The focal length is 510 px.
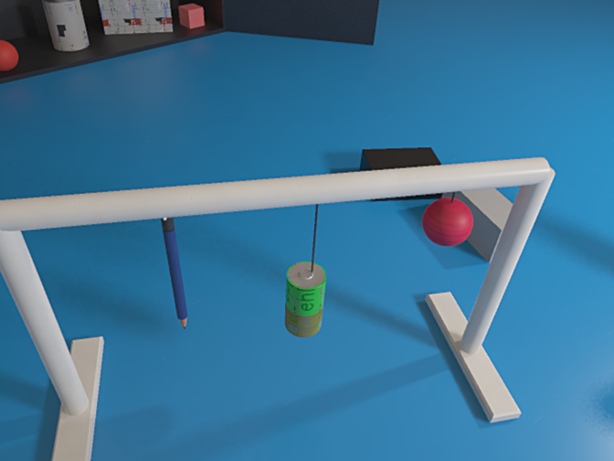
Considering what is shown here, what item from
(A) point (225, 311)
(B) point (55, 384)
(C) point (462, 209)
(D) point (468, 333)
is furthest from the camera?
(A) point (225, 311)

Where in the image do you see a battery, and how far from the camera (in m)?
(304, 298), 0.411 m

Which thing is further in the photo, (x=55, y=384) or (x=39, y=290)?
(x=55, y=384)

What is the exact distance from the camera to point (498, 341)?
564mm

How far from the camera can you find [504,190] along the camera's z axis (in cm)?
79.7

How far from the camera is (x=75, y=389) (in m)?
0.439

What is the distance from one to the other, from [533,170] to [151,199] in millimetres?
282

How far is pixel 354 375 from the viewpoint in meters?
0.520

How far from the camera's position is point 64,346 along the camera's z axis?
410mm

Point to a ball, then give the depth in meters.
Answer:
(447,221), 0.396 meters

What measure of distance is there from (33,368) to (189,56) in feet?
2.785

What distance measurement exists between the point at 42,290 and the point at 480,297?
0.382 metres

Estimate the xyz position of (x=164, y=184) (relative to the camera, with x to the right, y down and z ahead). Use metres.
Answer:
(-0.217, -0.070, 0.764)

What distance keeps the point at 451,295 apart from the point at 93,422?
403 millimetres

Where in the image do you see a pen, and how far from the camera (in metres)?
(174,268), 0.383 metres

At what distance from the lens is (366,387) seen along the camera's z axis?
51.0 centimetres

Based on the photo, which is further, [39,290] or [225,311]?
[225,311]

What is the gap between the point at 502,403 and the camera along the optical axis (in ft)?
1.610

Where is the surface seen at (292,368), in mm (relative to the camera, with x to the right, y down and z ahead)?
(-14, 142, 523)

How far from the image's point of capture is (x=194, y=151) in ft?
2.761
